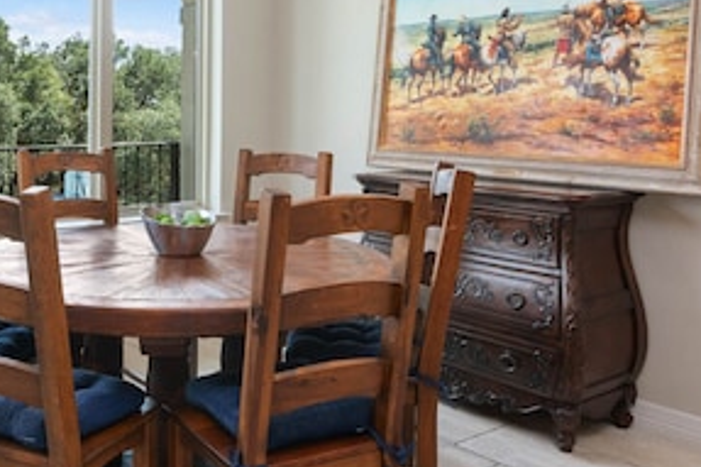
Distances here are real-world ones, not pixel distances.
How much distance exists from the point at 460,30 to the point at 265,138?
148 centimetres

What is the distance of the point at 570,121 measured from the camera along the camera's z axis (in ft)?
11.0

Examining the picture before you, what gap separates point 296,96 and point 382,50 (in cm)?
75

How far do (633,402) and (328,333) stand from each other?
150cm

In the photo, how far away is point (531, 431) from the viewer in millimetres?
3256

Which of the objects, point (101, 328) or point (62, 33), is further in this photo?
point (62, 33)

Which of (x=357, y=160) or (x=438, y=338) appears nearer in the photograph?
(x=438, y=338)

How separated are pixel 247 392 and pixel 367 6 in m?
2.89

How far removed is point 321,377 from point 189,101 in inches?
119

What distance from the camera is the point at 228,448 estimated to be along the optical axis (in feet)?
5.86

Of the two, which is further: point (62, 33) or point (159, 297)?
point (62, 33)

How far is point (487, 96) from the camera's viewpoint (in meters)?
3.57

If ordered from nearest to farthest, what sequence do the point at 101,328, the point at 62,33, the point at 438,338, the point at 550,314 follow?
the point at 101,328
the point at 438,338
the point at 550,314
the point at 62,33

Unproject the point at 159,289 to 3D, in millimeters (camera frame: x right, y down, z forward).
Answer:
(-484, 143, 1884)

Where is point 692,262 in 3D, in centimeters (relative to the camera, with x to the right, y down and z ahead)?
(123, 8, 323)

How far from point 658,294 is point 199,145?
2477 millimetres

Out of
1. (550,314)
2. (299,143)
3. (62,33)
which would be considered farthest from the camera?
(299,143)

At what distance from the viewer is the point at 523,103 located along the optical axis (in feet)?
11.4

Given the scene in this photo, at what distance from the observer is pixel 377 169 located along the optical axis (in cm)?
407

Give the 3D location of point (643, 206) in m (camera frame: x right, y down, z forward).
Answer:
(1.10, -0.13, 3.30)

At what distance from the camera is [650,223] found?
10.8ft

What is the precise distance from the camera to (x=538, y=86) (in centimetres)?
342

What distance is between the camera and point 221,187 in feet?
14.7
